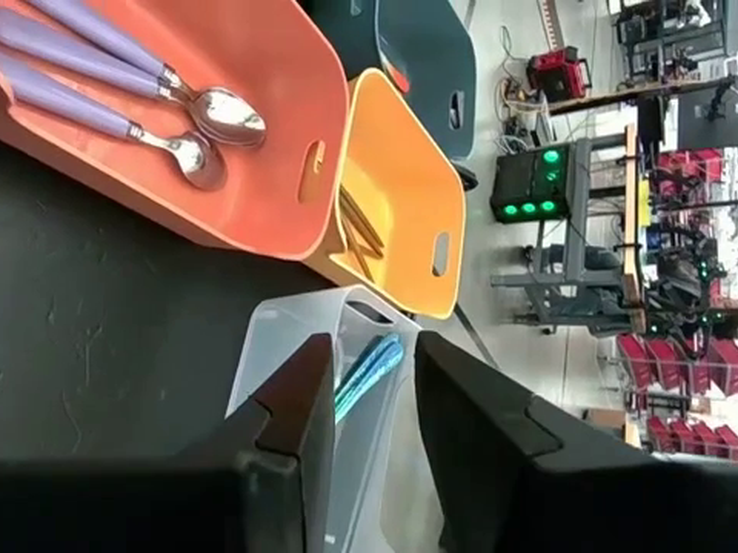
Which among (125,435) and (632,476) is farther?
(125,435)

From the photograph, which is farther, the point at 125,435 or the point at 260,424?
the point at 125,435

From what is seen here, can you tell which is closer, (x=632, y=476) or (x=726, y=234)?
(x=632, y=476)

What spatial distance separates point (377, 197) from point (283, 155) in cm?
18.0

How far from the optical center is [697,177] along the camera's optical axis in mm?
3594

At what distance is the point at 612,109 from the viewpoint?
378.2 centimetres

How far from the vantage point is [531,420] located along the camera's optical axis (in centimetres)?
6.8

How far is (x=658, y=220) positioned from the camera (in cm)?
343.9

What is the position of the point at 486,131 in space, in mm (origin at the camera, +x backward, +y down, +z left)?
(-3426, -974, -775)

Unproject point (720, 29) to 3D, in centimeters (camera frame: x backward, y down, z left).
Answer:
(-430.0, -199.5, -281.7)

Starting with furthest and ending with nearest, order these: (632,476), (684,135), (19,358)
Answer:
(684,135) → (19,358) → (632,476)

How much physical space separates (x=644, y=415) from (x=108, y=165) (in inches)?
178.43

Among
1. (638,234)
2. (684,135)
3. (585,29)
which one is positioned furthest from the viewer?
(585,29)

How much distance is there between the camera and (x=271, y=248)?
0.934ft

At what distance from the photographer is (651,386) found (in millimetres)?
4047

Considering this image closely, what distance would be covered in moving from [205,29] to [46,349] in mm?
208

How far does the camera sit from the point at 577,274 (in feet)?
10.566

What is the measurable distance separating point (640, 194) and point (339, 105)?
130.74 inches

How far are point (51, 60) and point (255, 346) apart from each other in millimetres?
205

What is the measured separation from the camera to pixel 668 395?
3.963m

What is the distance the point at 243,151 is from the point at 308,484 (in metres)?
0.306

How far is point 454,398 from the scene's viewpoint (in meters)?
0.081

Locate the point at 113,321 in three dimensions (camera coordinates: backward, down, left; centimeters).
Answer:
(-26.3, 2.5, 14.2)
